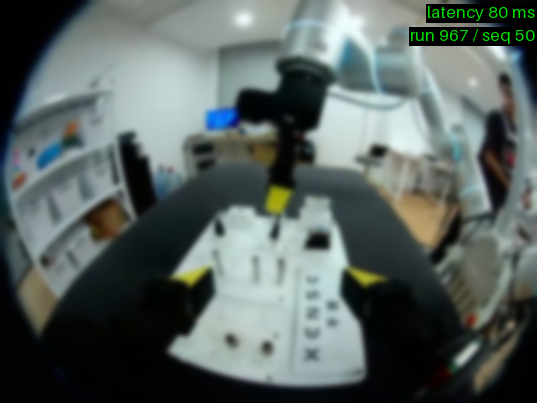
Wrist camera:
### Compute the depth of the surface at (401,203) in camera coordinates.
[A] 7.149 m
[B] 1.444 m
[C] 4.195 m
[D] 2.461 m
D

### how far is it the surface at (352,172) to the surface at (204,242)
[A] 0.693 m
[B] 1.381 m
A

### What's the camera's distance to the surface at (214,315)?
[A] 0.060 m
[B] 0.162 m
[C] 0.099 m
B

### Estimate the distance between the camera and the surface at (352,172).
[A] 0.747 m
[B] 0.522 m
A

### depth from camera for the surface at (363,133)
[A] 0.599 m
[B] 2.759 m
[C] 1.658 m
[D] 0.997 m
B

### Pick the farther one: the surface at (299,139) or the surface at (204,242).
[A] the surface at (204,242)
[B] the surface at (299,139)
A

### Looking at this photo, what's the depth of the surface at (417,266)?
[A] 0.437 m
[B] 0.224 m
B

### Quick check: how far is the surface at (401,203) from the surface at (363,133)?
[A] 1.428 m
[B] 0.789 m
A

